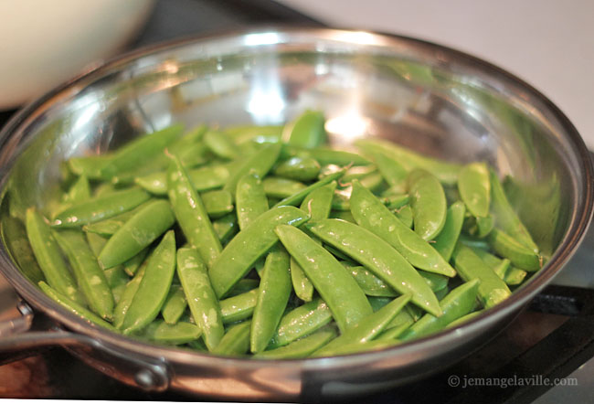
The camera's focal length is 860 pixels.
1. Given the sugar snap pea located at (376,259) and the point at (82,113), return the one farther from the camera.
point at (82,113)
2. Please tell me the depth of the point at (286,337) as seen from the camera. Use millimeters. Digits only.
389
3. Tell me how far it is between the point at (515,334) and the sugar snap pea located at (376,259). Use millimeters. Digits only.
80
